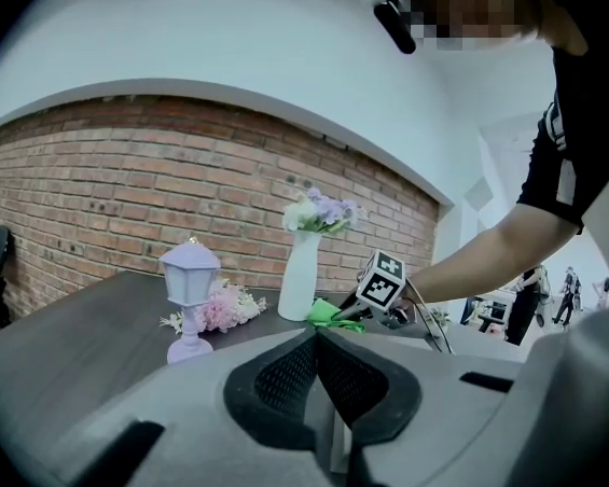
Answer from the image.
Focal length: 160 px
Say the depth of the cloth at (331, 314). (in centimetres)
Around 36.7 cm

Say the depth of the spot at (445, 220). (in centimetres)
Around 95.5 cm

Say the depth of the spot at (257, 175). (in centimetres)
Around 57.6 cm

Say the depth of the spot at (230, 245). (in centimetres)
Around 56.0 cm

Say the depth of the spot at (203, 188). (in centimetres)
Around 51.3 cm

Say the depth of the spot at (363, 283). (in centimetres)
Around 27.1 cm

